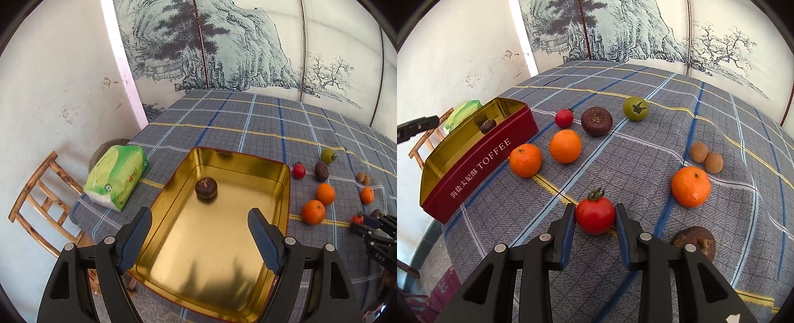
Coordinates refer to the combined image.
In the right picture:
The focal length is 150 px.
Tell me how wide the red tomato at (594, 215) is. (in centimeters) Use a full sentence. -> The red tomato at (594, 215) has a width of 2.9 centimeters.
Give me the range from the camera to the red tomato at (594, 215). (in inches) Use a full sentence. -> The red tomato at (594, 215) lies at roughly 4.0 inches from the camera.
